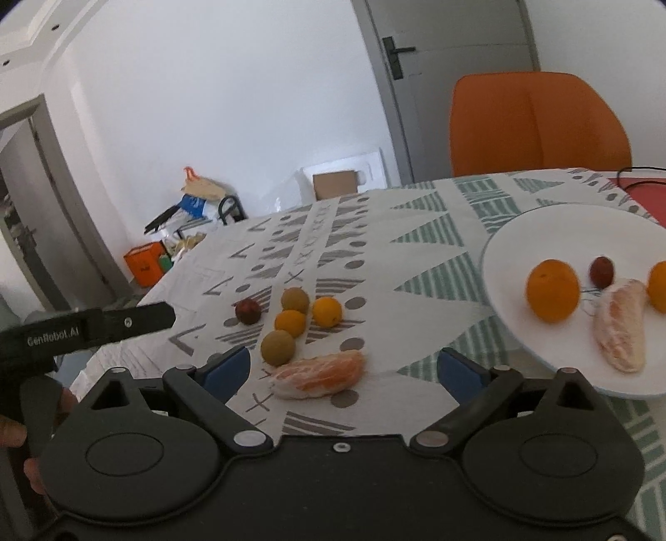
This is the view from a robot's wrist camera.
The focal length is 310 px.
Which is at less depth: pixel 524,272 or pixel 429,125?
=> pixel 524,272
Would you say pixel 307,224 is behind pixel 339,28, depth-wise, from the camera's view?
=> No
what's the gap in depth from pixel 607,235 to pixel 335,90
In cm, please. Round it. Number only.
=> 121
From where this photo was taken, how far away is pixel 241,395? In cm, please. Round it. Number only.
=> 21
How far off is pixel 429,125 from pixel 607,235? In cm, please. Round it. Number only.
=> 145
